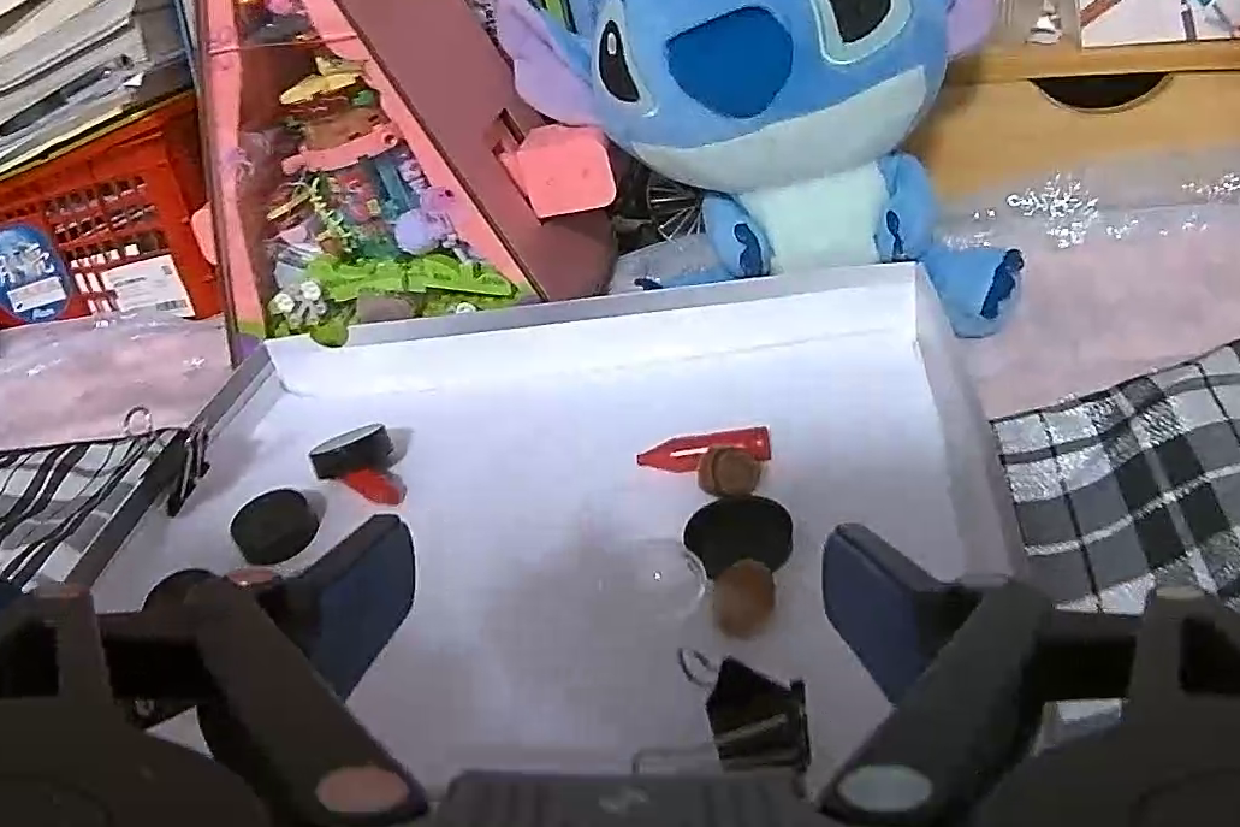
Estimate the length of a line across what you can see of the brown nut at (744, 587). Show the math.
Physical span ≈ 2.2 cm
Opposite edges: (741, 639), (746, 558)
Span in the image = √((746 - 741)² + (639 - 558)²) = 81 px
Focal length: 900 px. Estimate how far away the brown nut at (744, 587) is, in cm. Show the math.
Depth = focal length · physical span / span in the image = 900 · 2.2 / 81 = 24.4 cm
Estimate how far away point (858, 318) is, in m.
0.341
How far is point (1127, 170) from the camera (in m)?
0.386
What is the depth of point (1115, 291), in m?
0.338
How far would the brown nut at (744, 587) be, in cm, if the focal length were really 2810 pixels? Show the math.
Depth = focal length · physical span / span in the image = 2810 · 2.2 / 81 = 76.3 cm
